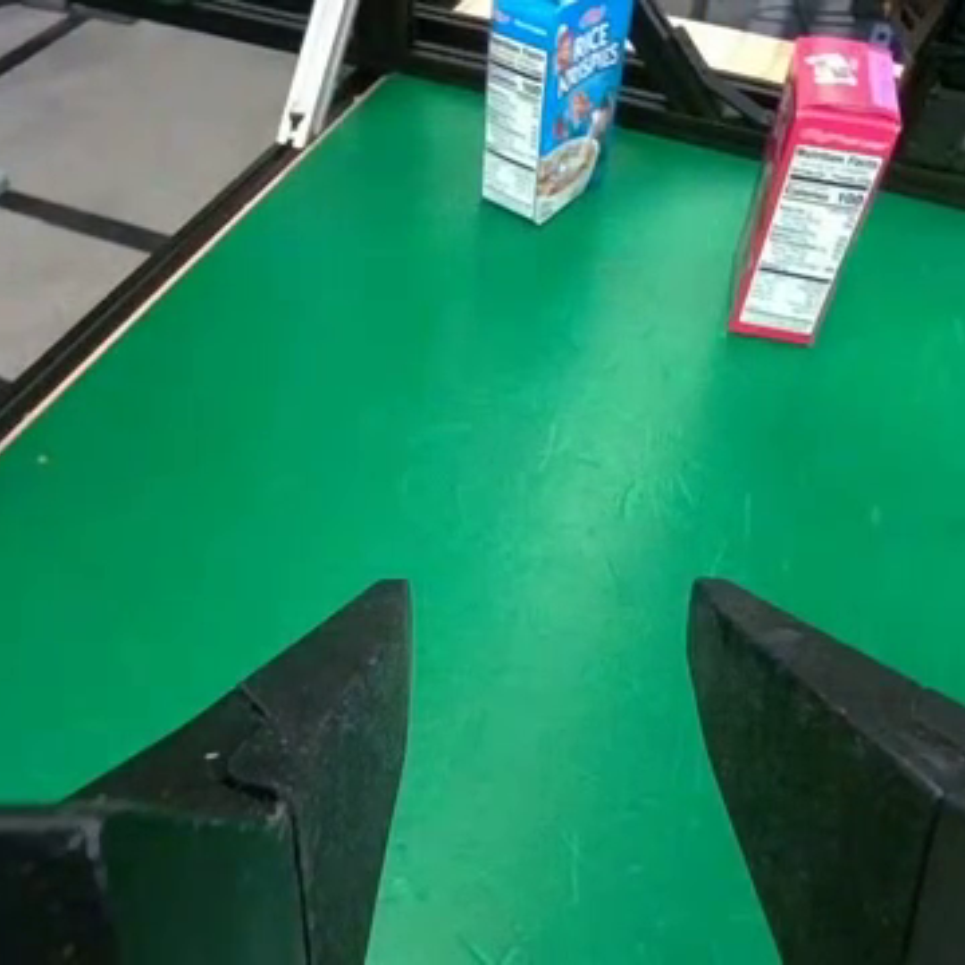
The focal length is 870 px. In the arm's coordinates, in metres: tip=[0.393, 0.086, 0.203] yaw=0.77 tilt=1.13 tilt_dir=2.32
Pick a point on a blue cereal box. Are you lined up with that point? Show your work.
Blue cereal box: at (556, 41)
Spot straight below the gripper: below the image
Gap right in the image: about 0.025 m
Gap up in the image: about 0.378 m
Image right, in the arm's axes = (cos(yaw), sin(yaw)) = (cos(0.77), sin(0.77)) = (0.718, 0.696)
Image up, in the arm's axes = (-sin(yaw), cos(yaw)) = (-0.696, 0.718)
Move = gap right * image right + gap up * image up = 0.025 * (0.718, 0.696) + 0.378 * (-0.696, 0.718) = (-0.245, 0.289) m
Target = tip + move = (0.393, 0.086) + (-0.245, 0.289) = (0.148, 0.375) m
Distance to move = sqrt((-0.245)^2 + 0.289^2) = 0.379 m
Lined up (within 0.02 m)? 0.379 >= 0.02, so no
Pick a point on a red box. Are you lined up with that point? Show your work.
Red box: at (834, 124)
Spot straight below the gripper: below the image
Gap right in the image: about 0.134 m
Gap up in the image: about 0.286 m
Image right, in the arm's axes = (cos(yaw), sin(yaw)) = (cos(0.77), sin(0.77)) = (0.718, 0.696)
Image up, in the arm's axes = (-sin(yaw), cos(yaw)) = (-0.696, 0.718)
Move = gap right * image right + gap up * image up = 0.134 * (0.718, 0.696) + 0.286 * (-0.696, 0.718) = (-0.103, 0.299) m
Target = tip + move = (0.393, 0.086) + (-0.103, 0.299) = (0.290, 0.385) m
Distance to move = sqrt((-0.103)^2 + 0.299^2) = 0.316 m
Lined up (within 0.02 m)? 0.316 >= 0.02, so no
